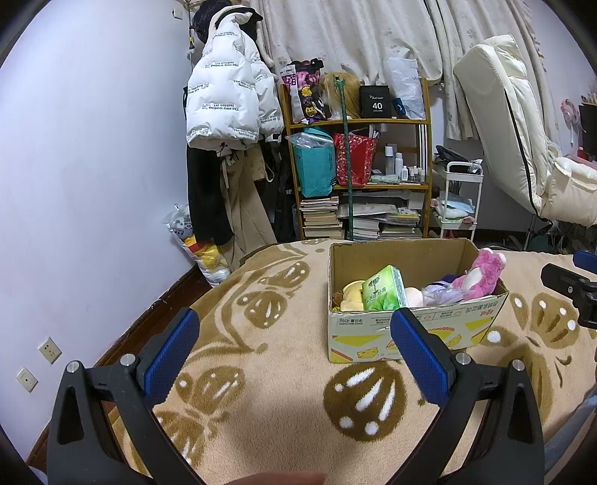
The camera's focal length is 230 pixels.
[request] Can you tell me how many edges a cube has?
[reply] A cube has twelve edges.
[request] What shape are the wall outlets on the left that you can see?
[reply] The wall outlets are roughly square.
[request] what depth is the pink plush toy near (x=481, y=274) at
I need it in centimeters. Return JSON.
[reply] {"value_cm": 22.1}
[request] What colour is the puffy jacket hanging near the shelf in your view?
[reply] The puffy jacket is white.
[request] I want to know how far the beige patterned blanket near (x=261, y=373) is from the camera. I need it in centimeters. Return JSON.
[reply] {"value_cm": 28.6}
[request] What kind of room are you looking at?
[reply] A cluttered bedroom
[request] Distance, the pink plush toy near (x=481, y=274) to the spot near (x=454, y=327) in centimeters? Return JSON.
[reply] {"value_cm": 7.6}
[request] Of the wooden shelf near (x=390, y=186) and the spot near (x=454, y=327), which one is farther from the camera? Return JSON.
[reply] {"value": "wooden shelf"}
